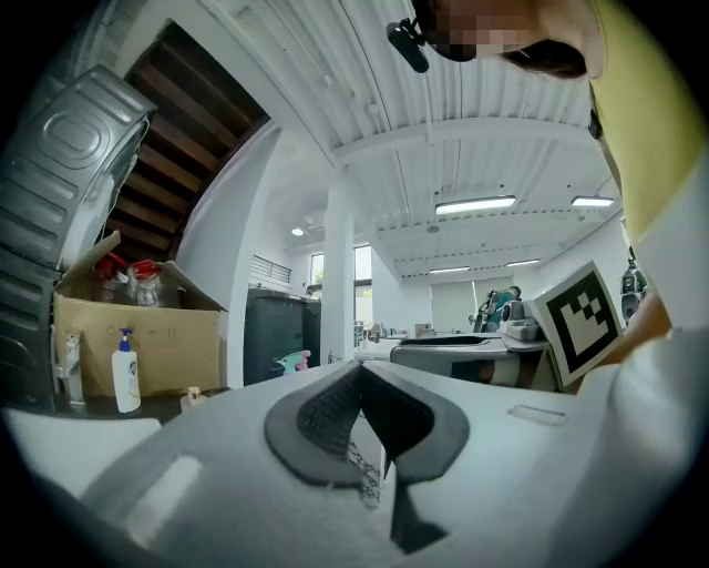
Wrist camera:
Query: As seen in the photo, which lies farther from the camera: the spot at pixel x=266, y=314 or the bottle at x=294, y=361? Use a full sentence.
Result: Of the spot at pixel x=266, y=314 and the bottle at x=294, y=361, the one sitting further away is the spot at pixel x=266, y=314.
Query: Check which of the spot at pixel x=346, y=255 and the spot at pixel x=420, y=269 is farther from the camera. Use a full sentence.
Result: Comparing the spot at pixel x=420, y=269 and the spot at pixel x=346, y=255, the more distant object is the spot at pixel x=420, y=269.
Query: Depth of the spot at pixel x=336, y=127 from the viewer? Use a full sentence.
Result: The spot at pixel x=336, y=127 is at a depth of 1.31 m.
Query: Could you estimate how far the spot at pixel x=367, y=345 is from the camera? Use a full sentence.
Result: Relative to the camera, the spot at pixel x=367, y=345 sits at a depth of 2.10 m.
